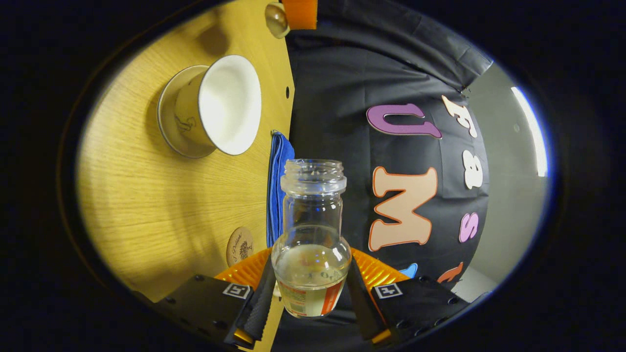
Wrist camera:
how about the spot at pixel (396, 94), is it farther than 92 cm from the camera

no

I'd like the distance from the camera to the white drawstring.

I'd need a view that shows the white drawstring, and this one doesn't.

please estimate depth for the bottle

9 cm

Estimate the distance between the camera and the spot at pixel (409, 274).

51 cm

